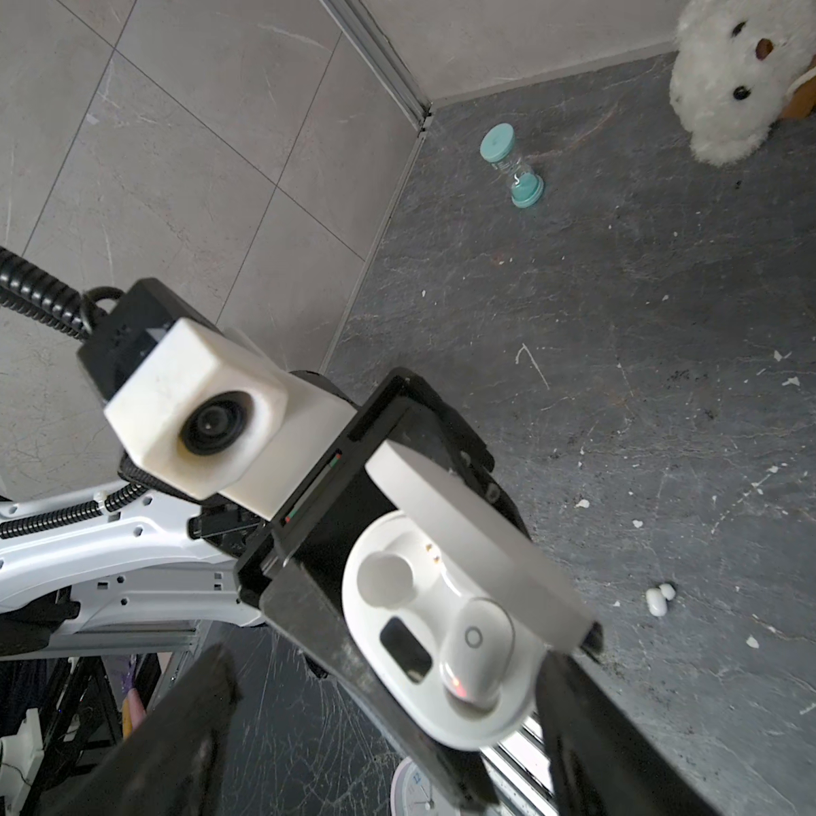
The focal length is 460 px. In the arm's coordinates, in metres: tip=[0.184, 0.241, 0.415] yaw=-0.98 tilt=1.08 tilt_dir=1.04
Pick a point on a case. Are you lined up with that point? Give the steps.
Case: pixel (471, 725)
Spot straight below the gripper: (443, 666)
Gap right in the image ≈ 0.004 m
Gap up in the image ≈ -0.011 m
Image right, in the arm's axes = (cos(yaw), sin(yaw)) = (cos(-0.98), sin(-0.98)) = (0.557, -0.830)
Image up, in the arm's axes = (-sin(yaw), cos(yaw)) = (0.830, 0.557)
Move = gap right · image right + gap up · image up = 0.004 · (0.557, -0.830) + (-0.011) · (0.830, 0.557) = (-0.007, -0.009) m
Goal = tip + move = (0.184, 0.241) + (-0.007, -0.009) = (0.177, 0.232) m
Length of the move = √((-0.007)² + (-0.009)²) = 0.011 m
Lined up (within 0.02 m)? 0.011 < 0.02, so yes
